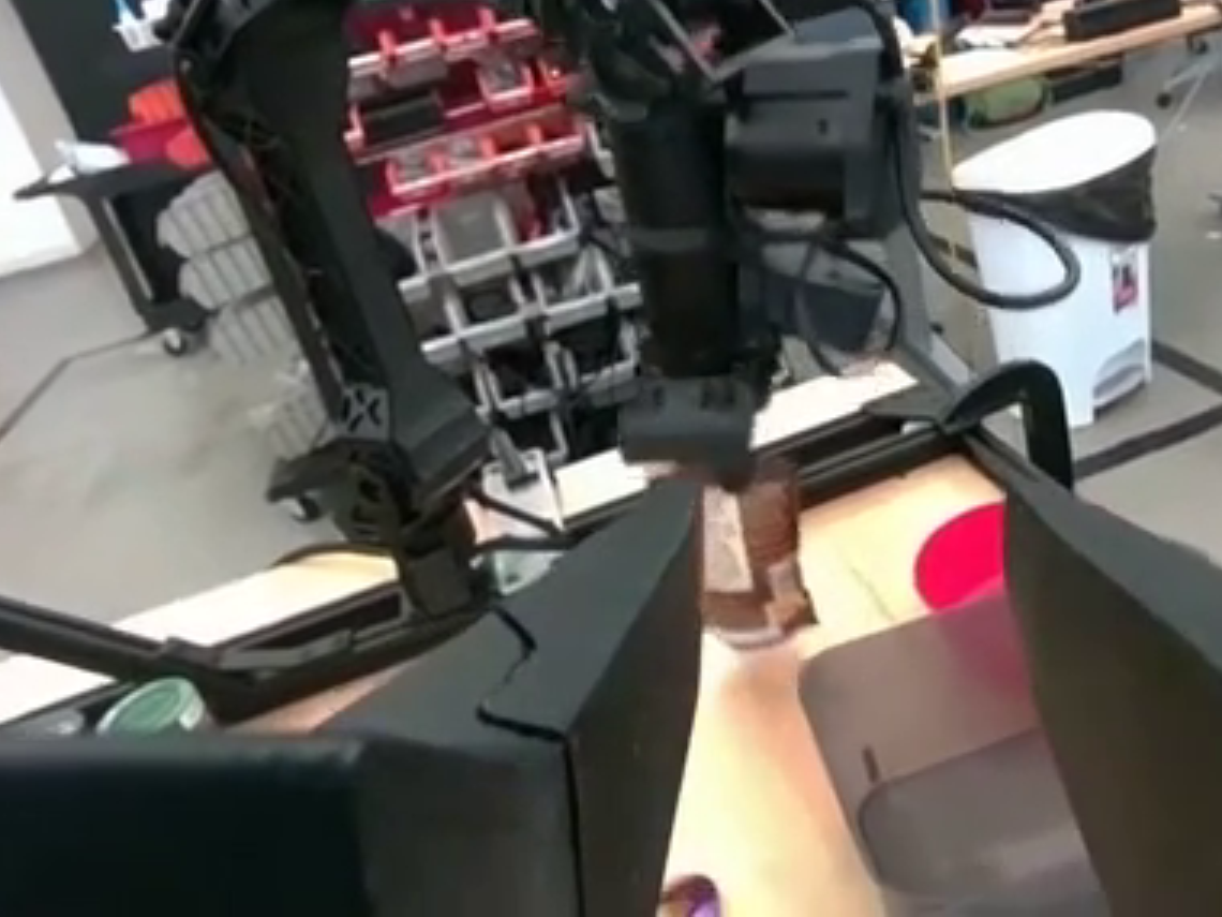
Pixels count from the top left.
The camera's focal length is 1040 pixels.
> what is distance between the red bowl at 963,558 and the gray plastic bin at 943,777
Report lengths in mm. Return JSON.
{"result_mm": 136}
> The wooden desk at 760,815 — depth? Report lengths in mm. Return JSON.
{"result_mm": 495}
